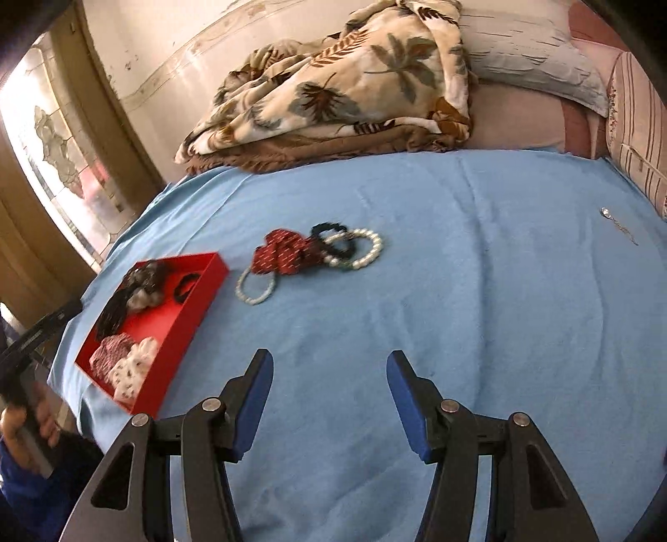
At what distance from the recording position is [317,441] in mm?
169

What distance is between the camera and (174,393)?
0.228 meters

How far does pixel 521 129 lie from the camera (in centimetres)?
35.1

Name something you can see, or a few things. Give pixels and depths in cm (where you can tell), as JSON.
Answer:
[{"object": "black hair tie", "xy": [334, 240]}, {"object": "tray", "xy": [196, 287], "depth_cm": 28.6}, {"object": "small white pearl bracelet", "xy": [254, 287]}, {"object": "thin silver chain", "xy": [619, 225]}, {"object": "light blue bedsheet", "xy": [459, 292], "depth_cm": 22.1}, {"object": "red patterned scrunchie", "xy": [287, 249], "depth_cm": 27.6}]

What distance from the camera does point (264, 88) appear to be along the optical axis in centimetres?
47.2

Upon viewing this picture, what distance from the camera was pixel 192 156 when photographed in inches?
28.18

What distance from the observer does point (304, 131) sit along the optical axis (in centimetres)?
48.3

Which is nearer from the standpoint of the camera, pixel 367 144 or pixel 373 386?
pixel 373 386

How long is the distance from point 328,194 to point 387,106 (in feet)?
0.746

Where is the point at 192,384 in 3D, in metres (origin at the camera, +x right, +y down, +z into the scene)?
(-0.146, 0.103, 0.233)

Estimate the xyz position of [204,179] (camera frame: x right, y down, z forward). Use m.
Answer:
(-0.354, -0.308, 0.618)

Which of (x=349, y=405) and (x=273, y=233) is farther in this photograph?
(x=273, y=233)

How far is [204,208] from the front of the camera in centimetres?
54.5

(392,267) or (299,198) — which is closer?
(392,267)

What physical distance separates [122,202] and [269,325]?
120.4 centimetres

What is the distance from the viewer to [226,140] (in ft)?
1.739

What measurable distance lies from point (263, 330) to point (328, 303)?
73 millimetres

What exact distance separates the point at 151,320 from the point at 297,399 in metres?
0.271
